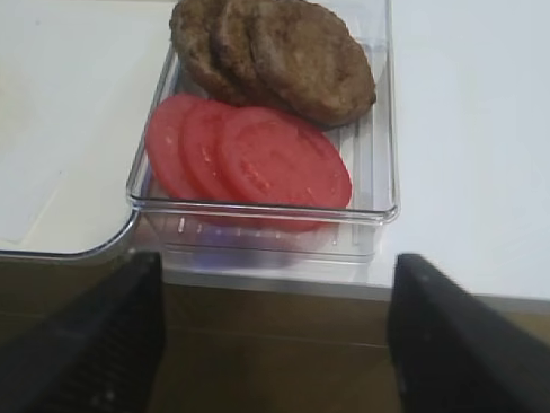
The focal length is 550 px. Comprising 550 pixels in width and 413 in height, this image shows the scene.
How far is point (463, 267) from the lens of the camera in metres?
0.294

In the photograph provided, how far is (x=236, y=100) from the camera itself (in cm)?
32.1

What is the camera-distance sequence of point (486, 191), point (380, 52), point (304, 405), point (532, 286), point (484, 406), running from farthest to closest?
point (304, 405)
point (380, 52)
point (486, 191)
point (532, 286)
point (484, 406)

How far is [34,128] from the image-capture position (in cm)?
35.6

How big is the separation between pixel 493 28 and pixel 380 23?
83mm

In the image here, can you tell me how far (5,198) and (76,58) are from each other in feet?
0.400

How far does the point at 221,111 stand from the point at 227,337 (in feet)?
2.699

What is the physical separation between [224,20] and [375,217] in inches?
5.60

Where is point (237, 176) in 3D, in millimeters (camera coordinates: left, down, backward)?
(19, -15, -274)

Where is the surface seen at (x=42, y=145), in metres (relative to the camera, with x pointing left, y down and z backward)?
(0.146, -0.039, -0.348)

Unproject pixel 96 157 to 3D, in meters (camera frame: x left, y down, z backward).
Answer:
(0.110, -0.030, -0.341)

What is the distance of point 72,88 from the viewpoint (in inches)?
14.76

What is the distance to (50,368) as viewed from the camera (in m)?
0.073

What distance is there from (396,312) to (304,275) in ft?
0.572

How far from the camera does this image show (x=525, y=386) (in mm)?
68

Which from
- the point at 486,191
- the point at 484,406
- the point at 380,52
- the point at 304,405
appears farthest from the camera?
the point at 304,405

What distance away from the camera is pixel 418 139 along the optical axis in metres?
0.343

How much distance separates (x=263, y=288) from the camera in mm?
302

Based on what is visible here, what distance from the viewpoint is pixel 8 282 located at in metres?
1.121

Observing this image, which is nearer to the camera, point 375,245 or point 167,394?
point 375,245

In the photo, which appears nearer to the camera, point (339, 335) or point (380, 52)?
point (380, 52)

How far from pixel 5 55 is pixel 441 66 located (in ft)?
1.017

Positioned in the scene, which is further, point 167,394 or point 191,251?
point 167,394
